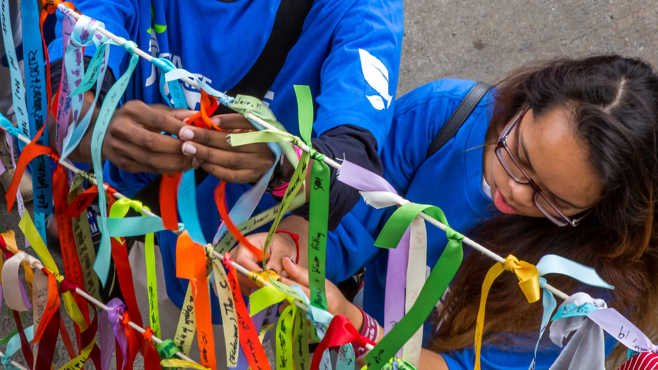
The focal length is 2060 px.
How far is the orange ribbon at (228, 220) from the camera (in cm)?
205.0
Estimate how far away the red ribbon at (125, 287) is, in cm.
211.6
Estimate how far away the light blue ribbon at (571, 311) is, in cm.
197.3
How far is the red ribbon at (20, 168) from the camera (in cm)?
209.3
